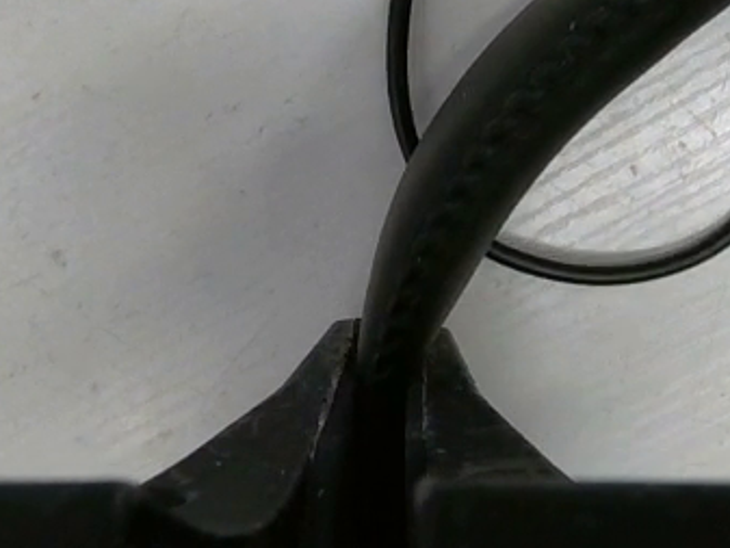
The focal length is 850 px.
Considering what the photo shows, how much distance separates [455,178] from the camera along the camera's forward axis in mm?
103

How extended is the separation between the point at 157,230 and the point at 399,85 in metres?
0.050

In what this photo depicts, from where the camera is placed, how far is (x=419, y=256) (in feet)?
0.349

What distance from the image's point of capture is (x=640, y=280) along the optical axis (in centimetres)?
15.0

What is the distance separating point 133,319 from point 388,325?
0.065 metres

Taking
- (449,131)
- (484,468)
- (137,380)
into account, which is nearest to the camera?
(484,468)

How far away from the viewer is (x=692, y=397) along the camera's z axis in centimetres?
15.8

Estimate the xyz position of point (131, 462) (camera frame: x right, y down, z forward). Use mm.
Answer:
(-45, 36, 169)

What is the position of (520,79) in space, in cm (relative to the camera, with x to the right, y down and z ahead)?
(1.8, -2.3, 9.9)

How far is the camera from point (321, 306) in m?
0.155

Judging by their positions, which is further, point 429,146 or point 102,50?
point 102,50

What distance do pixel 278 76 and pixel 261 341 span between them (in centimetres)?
4.8

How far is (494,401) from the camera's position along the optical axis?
0.526 feet

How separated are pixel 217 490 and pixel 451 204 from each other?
44 mm

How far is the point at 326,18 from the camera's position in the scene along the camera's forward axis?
0.452ft

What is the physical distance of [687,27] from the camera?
0.315ft

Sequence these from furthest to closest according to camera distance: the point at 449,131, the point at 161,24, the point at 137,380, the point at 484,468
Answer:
the point at 137,380
the point at 161,24
the point at 449,131
the point at 484,468

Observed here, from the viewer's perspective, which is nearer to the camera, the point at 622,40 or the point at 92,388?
the point at 622,40

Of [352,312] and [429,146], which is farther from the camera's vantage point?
[352,312]

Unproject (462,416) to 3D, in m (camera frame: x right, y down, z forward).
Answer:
(0.011, 0.017, 0.099)

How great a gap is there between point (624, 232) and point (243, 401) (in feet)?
0.252

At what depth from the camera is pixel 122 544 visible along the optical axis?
0.133 ft
